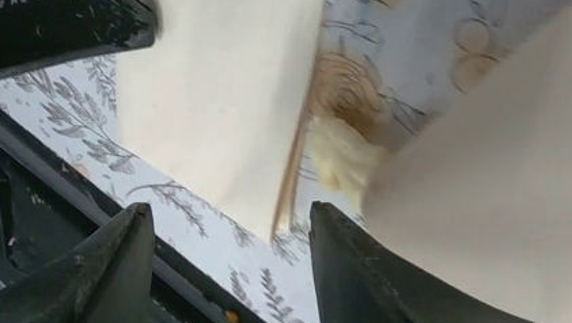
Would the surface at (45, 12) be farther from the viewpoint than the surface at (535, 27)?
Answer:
yes
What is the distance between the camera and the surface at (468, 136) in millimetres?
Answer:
It's about 160mm away.
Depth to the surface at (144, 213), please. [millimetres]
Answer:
Depth: 136mm.
